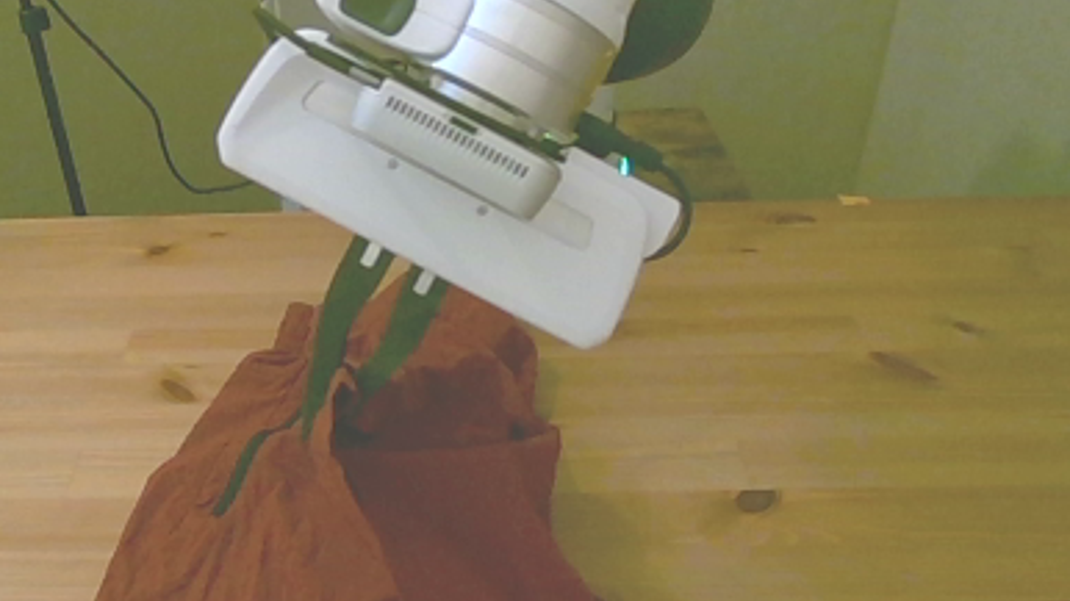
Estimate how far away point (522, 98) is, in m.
0.461
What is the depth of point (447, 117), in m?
0.474
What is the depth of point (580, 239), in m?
0.490
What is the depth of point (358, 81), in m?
0.487
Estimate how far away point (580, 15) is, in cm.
46.2
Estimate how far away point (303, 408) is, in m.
0.511
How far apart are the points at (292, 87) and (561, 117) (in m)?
0.121
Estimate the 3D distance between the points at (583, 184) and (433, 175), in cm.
6.7
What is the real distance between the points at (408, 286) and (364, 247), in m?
0.027
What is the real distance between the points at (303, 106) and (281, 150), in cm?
2.2
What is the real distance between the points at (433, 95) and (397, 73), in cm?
2.0
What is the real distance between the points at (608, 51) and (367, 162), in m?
0.117
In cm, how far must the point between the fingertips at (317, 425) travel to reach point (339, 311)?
5.9
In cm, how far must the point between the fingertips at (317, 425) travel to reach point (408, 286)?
8.3
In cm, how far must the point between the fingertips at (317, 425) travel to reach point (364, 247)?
9.0
